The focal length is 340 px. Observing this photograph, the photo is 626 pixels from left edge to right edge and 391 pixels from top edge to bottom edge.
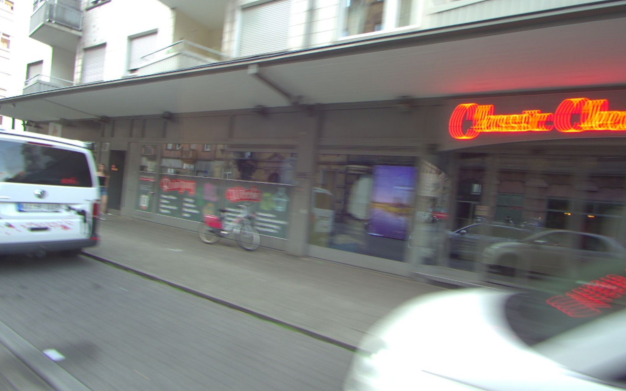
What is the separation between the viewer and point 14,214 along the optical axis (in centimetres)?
472

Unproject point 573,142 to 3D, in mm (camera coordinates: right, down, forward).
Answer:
(4039, -788, 5303)

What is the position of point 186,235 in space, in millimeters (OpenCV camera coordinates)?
(-3490, 1067, 9303)

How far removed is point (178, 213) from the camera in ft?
33.1

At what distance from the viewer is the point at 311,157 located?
301 inches

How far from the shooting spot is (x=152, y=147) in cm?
1156

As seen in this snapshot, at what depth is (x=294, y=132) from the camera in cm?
813

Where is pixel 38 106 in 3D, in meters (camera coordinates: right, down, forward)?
(-9.82, -3.06, 12.22)

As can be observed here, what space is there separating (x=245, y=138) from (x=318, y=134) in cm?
227

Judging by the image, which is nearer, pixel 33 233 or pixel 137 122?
pixel 33 233

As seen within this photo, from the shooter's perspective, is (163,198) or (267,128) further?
(163,198)

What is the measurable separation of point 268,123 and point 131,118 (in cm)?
605

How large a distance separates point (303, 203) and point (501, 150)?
4.05 metres

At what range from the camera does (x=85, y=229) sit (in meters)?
5.50

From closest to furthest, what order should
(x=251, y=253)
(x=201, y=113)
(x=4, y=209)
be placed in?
(x=4, y=209) < (x=251, y=253) < (x=201, y=113)

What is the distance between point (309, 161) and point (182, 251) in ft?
10.9

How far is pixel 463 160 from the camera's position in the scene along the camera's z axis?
6.56 meters

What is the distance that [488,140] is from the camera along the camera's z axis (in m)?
5.85

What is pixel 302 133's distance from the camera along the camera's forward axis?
7.83 metres

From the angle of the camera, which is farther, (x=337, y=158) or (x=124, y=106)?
(x=124, y=106)

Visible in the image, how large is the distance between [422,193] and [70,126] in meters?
14.5

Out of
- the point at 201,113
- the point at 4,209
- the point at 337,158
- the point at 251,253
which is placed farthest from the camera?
the point at 201,113

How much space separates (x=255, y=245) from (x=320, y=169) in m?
2.48
